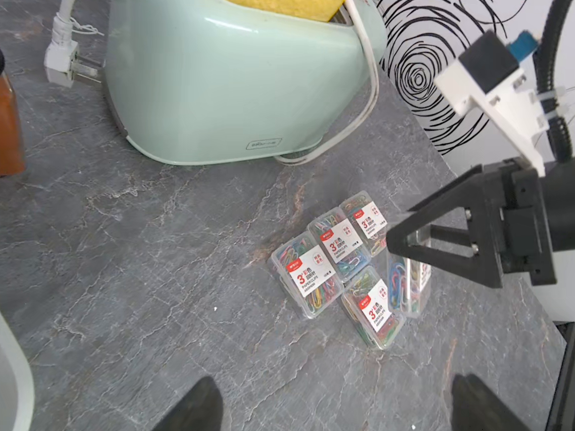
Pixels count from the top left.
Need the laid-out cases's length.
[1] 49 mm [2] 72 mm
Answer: [2] 72 mm
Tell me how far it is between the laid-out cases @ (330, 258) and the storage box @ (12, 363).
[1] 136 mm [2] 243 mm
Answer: [2] 243 mm
